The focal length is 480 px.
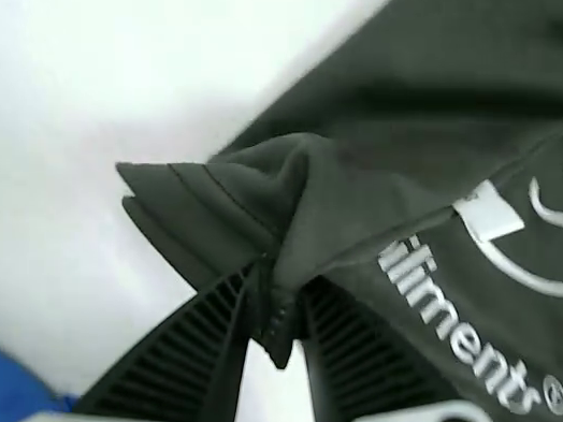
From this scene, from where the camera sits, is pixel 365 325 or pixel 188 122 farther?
pixel 188 122

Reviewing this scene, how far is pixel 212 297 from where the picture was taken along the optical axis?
114 mm

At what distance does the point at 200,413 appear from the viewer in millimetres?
83

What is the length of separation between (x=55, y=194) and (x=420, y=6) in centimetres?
15.0

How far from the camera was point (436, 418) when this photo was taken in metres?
0.07

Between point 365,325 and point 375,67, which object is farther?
point 375,67

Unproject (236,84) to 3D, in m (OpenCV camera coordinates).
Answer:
(-0.016, -0.044, 0.171)

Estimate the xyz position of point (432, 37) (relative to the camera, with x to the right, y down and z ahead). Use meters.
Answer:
(0.051, -0.059, 0.162)

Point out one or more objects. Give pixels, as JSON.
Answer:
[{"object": "dark shirt", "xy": [284, 190]}]

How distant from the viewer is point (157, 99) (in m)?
0.17

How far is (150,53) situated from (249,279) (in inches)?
3.72

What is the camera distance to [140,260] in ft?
0.65

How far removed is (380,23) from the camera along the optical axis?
16.1cm

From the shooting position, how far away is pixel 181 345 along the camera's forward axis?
97 mm

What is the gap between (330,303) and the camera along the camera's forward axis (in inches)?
4.47

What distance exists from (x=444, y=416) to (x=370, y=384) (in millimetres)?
15

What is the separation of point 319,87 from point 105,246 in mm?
104

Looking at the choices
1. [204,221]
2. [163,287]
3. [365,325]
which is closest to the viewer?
[365,325]
